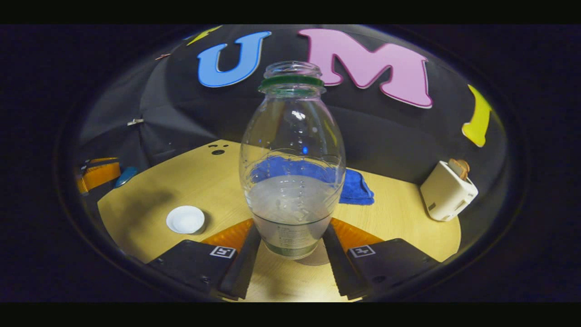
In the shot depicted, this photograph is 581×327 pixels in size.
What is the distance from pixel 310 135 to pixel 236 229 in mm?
110

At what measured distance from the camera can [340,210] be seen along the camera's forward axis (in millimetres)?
301

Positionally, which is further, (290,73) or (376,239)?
(376,239)

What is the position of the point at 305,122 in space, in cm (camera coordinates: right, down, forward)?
(0.7, -3.0, 6.6)

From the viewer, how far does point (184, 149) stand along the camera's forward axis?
0.492 m

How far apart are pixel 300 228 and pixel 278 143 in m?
0.063

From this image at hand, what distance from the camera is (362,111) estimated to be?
0.325 metres

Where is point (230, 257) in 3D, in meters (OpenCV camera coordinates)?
(-0.037, 0.058, 0.063)

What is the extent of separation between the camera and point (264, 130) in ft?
0.226

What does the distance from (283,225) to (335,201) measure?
40 millimetres

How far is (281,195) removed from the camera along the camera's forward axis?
77 millimetres

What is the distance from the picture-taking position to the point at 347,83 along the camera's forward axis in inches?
10.53

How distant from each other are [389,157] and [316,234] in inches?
18.38

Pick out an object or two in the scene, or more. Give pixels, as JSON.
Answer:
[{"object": "coaster", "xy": [317, 258]}, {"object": "upright water bottle", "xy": [291, 163]}, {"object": "open teacup", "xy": [184, 219]}]

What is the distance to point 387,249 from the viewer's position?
59 millimetres

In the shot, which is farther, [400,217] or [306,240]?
[400,217]

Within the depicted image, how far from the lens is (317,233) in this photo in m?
0.100
